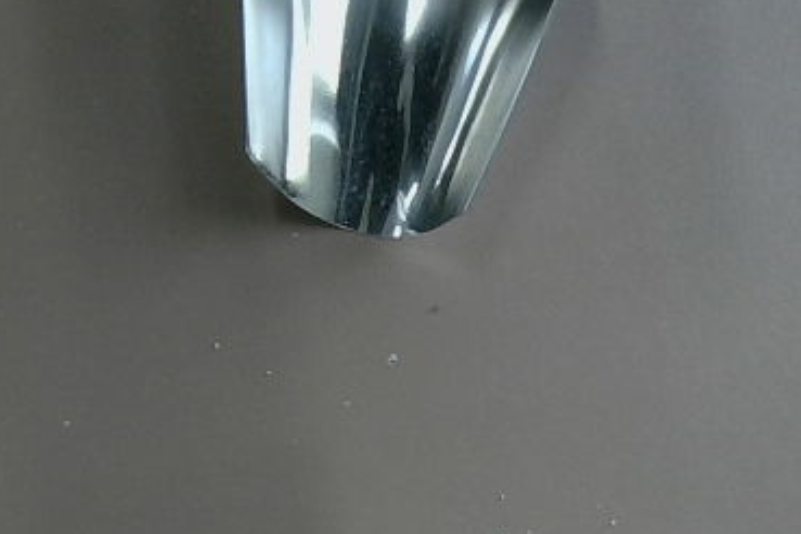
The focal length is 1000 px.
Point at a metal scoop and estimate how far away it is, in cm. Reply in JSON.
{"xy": [407, 31], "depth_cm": 29.8}
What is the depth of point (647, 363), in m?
0.323
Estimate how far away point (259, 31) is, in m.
0.291
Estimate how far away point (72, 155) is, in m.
0.319
